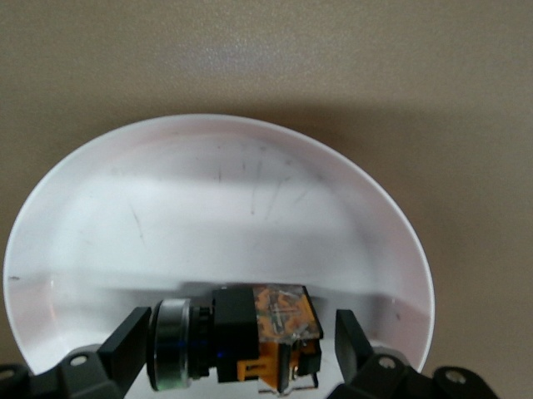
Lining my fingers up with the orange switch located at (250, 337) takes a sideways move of 0.3 cm to the right.
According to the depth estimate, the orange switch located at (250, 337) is 12.2 cm from the camera.
